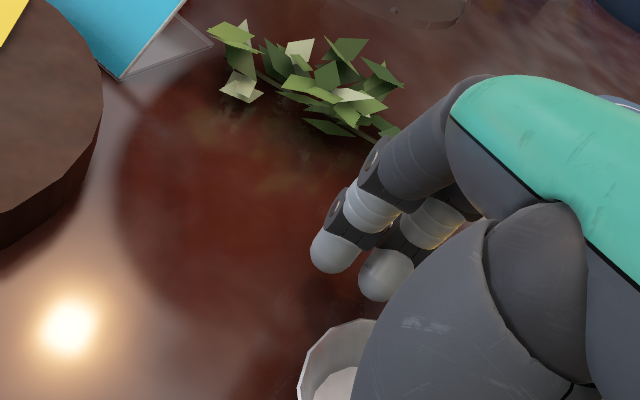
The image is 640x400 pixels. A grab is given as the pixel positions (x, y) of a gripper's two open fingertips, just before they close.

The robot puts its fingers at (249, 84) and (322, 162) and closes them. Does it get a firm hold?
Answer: Yes

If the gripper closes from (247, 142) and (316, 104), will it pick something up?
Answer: No

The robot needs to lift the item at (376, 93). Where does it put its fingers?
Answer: [[276, 42], [394, 128]]

